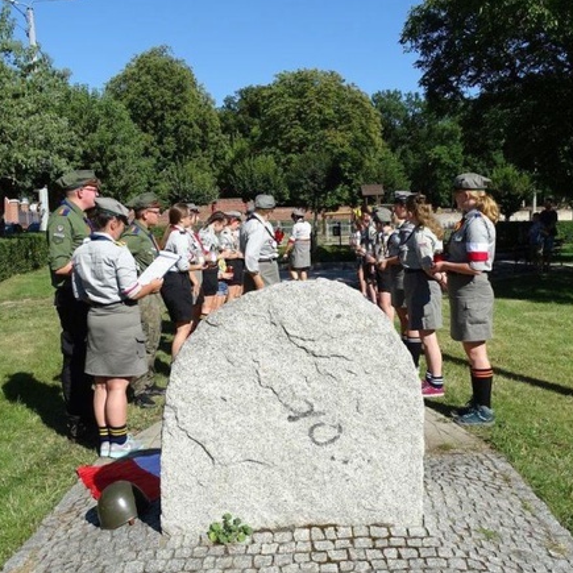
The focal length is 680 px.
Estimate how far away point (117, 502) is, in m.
3.824
